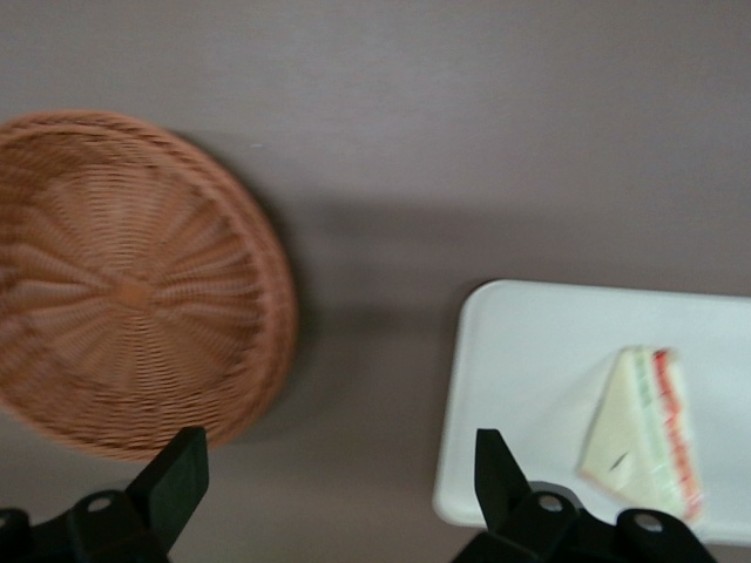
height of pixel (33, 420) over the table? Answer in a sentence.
Relative to the table, the height of pixel (33, 420) is 54 millimetres.
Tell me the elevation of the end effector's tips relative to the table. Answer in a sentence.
To bring its tips level with the table, the hand must descend 248 millimetres.
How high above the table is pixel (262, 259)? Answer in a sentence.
Relative to the table, the height of pixel (262, 259) is 57 millimetres.
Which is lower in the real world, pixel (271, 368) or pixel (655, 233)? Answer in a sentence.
The one that's lower is pixel (655, 233).
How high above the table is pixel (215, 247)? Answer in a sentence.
Pixel (215, 247) is 16 millimetres above the table.
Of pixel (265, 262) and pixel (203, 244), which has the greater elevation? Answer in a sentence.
Of pixel (265, 262) and pixel (203, 244), pixel (265, 262) is higher.
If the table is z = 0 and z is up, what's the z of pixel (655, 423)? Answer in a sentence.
Pixel (655, 423) is 53 millimetres above the table.
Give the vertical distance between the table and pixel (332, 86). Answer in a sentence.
Pixel (332, 86) is 0 millimetres above the table.
